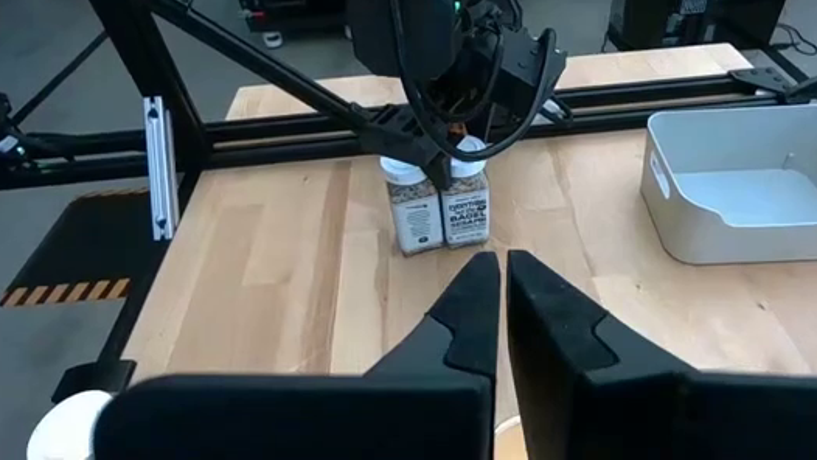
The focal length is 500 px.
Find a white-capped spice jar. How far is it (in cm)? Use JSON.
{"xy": [412, 193], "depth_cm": 43.8}
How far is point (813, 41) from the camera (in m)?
2.468
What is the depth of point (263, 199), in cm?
56.6
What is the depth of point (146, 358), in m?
0.425
